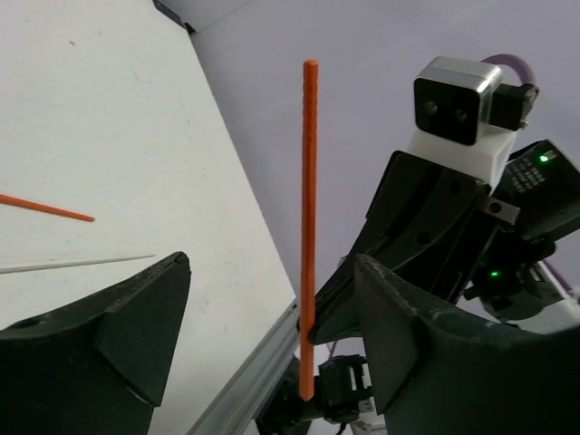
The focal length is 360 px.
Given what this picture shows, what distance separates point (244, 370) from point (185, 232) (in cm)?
22.0

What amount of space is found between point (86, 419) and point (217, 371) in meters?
0.42

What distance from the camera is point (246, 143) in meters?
0.86

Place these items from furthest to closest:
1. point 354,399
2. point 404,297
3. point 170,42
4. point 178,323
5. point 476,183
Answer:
point 170,42, point 354,399, point 476,183, point 178,323, point 404,297

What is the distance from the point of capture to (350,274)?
0.19 meters

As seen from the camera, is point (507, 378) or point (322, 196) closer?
point (507, 378)

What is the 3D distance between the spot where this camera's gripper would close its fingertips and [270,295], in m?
0.56

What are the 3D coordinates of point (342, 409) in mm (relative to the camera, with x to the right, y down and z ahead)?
(85, 272, 511)

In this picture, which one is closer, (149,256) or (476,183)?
(476,183)

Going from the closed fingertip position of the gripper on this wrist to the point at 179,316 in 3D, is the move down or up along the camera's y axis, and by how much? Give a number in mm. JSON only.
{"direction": "down", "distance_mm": 20}

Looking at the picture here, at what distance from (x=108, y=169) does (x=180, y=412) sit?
286 millimetres

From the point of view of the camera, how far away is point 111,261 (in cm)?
37.3

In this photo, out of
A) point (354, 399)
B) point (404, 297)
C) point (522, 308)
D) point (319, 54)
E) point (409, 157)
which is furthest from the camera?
point (319, 54)

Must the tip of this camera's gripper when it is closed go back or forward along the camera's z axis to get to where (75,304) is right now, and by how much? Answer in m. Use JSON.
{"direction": "back", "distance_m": 0.059}

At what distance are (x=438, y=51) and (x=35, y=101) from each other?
713mm

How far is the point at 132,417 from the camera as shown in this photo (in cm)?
9.6

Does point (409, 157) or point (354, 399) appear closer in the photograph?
point (409, 157)

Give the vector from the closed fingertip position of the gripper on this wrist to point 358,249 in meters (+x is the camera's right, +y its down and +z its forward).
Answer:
(0.048, -0.001, 0.051)

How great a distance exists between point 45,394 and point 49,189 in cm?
33.3

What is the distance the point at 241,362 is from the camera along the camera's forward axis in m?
0.52

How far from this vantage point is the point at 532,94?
18.4 cm

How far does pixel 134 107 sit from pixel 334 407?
52.3 cm

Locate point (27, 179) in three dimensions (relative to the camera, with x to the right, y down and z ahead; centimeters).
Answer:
(-23.2, -3.7, 31.9)

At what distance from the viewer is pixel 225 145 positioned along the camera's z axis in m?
0.77

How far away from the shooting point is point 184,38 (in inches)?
30.79

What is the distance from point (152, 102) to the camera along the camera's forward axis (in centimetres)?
56.2

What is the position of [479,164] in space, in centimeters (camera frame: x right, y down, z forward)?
(11.3, -3.3, 20.4)
